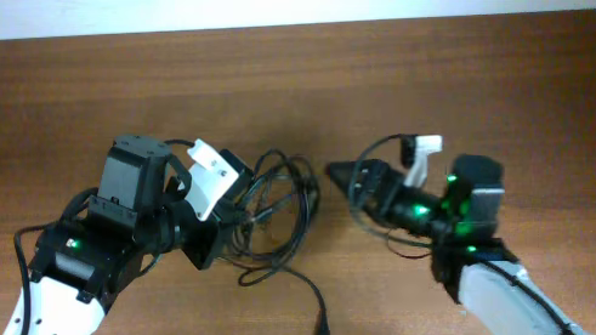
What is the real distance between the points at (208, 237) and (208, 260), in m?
0.027
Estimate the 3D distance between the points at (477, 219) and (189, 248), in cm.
34.1
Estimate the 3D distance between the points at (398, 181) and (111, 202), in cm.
38.4
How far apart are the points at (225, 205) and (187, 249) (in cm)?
6.6
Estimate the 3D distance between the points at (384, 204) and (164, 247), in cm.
30.3
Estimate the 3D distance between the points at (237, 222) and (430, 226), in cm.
25.3
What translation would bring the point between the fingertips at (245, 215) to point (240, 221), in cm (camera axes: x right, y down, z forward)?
-0.6, 0.8, -0.7
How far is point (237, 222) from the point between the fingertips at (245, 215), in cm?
1.9
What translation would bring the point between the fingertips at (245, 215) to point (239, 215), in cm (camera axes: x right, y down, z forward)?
-0.8, 0.0, -2.2
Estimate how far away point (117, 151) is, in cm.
50.6
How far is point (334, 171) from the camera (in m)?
0.756
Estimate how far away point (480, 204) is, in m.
0.640
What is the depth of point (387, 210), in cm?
72.6
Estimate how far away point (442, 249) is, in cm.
67.0
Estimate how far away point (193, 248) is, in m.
0.628
